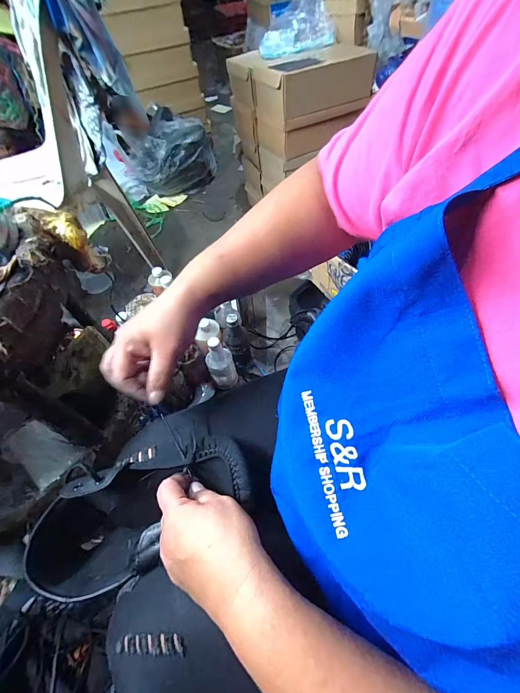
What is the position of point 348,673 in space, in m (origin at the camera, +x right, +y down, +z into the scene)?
(0.049, 0.182, 0.170)

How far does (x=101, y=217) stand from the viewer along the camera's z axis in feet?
4.29

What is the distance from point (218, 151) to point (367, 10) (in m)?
0.93

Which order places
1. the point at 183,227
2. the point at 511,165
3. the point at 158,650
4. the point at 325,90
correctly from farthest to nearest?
the point at 183,227, the point at 325,90, the point at 158,650, the point at 511,165

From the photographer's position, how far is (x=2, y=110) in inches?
46.51

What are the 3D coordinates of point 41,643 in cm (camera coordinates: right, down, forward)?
(-37.3, 50.9, 52.1)

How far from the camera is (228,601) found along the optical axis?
20.6 cm

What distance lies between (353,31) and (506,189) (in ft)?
3.89

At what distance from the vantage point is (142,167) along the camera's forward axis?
4.407 feet

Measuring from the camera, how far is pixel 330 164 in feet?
0.90

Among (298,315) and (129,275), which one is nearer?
(298,315)

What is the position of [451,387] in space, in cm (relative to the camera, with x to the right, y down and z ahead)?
(10.0, 2.1, 15.9)

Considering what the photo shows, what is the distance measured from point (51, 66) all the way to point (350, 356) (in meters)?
0.86

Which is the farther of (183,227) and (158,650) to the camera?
(183,227)

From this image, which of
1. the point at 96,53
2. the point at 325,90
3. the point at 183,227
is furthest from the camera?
the point at 183,227

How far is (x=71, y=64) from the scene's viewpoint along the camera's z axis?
63.1cm

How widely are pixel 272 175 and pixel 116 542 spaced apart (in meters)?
1.08

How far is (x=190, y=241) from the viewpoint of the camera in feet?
4.22

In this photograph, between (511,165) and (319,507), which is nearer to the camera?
(511,165)

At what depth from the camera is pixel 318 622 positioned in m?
0.19

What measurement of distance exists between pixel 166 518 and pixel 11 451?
1.079 ft

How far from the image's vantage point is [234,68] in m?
0.93

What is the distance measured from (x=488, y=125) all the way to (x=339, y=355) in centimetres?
13.4
